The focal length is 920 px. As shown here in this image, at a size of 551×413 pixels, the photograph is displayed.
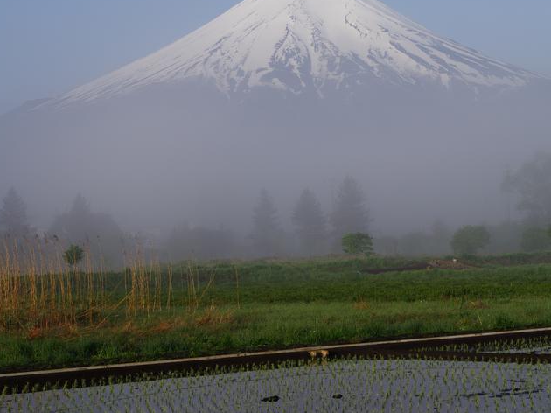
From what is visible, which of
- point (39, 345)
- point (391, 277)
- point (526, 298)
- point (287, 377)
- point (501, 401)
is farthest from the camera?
point (391, 277)

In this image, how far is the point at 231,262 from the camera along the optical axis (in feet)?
220

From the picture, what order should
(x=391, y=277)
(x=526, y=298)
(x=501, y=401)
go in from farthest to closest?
1. (x=391, y=277)
2. (x=526, y=298)
3. (x=501, y=401)

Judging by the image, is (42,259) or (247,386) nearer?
(247,386)

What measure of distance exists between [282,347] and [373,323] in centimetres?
264

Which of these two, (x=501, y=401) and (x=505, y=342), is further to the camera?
(x=505, y=342)

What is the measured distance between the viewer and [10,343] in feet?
45.1

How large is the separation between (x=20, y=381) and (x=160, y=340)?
10.2ft

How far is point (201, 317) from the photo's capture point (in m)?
17.2

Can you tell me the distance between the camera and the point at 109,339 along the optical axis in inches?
564

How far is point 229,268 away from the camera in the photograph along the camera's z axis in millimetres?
49980

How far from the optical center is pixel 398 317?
56.7ft

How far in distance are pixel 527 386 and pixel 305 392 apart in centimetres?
250

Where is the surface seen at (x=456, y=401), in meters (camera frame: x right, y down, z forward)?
(1.89, 2.03, 9.41)

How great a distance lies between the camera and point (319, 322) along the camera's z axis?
1640 cm

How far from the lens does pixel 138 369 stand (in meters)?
12.0

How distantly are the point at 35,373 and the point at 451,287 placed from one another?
62.2 ft

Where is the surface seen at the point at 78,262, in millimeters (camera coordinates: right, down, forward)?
(-13121, 3783, 61525)

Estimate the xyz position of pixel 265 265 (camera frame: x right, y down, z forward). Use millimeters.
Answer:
(-588, 3492, 53997)

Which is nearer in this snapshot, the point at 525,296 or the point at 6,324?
the point at 6,324

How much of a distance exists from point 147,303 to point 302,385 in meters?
9.95

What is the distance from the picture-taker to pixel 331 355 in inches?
508

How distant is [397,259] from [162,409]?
156ft
